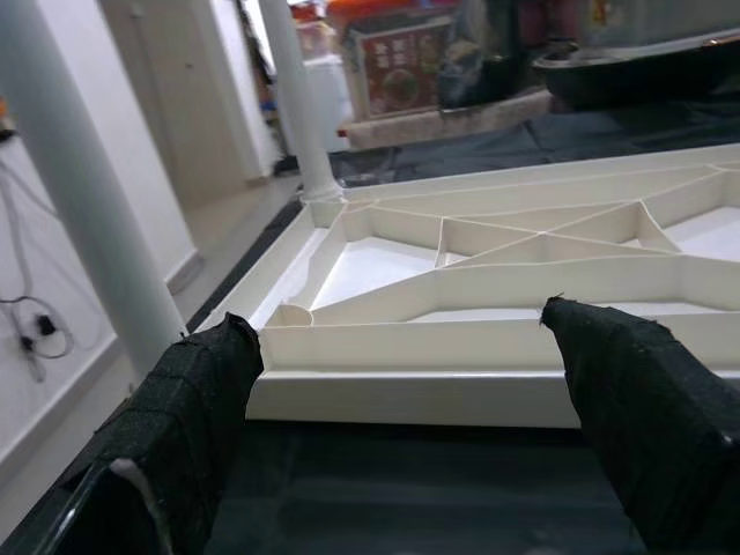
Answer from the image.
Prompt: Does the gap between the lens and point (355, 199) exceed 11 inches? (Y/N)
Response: Y

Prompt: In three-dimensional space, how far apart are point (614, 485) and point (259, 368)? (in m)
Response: Around 0.073 meters.

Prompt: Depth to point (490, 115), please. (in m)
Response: Around 1.060 meters.

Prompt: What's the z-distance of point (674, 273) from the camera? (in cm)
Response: Close to 27.8 centimeters.

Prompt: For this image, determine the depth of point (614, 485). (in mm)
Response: 79 millimeters, roughly.

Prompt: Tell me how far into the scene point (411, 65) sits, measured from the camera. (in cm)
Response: 106.2 centimeters, roughly.

